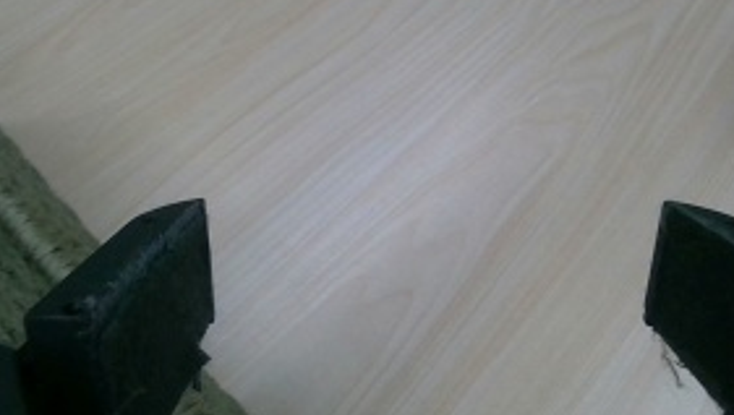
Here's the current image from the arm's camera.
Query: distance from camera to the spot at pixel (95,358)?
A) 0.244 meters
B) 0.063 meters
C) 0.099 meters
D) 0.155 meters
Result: B)
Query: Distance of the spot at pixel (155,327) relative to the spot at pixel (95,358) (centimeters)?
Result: 1.3 centimeters.
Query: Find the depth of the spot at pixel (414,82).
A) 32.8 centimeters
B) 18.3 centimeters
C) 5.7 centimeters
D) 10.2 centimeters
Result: A)
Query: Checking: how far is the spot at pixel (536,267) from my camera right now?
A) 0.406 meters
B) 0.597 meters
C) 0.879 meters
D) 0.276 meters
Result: D)
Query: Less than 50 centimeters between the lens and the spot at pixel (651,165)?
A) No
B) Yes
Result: B)
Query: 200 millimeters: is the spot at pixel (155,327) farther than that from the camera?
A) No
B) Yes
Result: A)
